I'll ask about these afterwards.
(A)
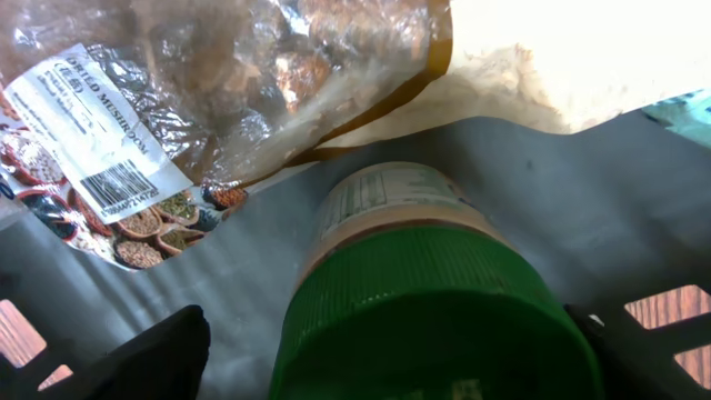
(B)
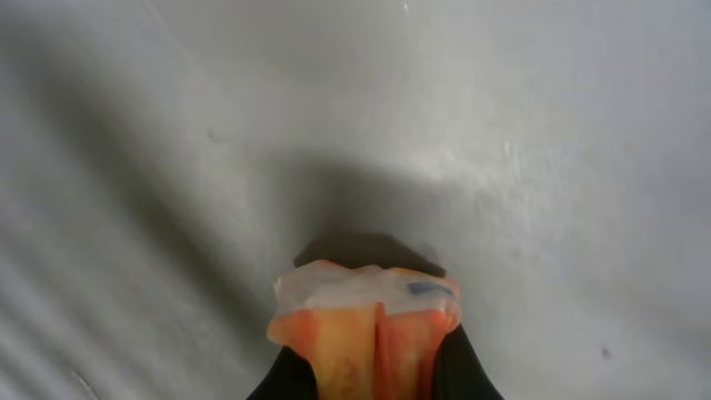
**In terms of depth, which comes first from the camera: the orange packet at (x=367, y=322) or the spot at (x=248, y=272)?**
Closer: the orange packet at (x=367, y=322)

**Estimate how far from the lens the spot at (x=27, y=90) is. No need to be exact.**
3 inches from the camera.

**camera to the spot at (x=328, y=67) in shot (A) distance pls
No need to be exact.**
4 inches or so.

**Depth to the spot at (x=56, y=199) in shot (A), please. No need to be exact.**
Approximately 5 inches.

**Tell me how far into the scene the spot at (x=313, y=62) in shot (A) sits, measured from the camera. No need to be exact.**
About 4 inches from the camera.

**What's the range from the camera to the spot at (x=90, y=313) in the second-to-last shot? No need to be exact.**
6 inches.

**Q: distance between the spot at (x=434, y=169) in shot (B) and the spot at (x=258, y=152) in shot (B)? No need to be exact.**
They're about 2 inches apart.

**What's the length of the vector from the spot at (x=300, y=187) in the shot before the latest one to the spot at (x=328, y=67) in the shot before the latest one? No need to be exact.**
Close to 2 inches.

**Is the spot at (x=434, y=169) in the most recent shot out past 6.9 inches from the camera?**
No.

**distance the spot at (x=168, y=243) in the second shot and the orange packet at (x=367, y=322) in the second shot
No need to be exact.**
roughly 2 inches

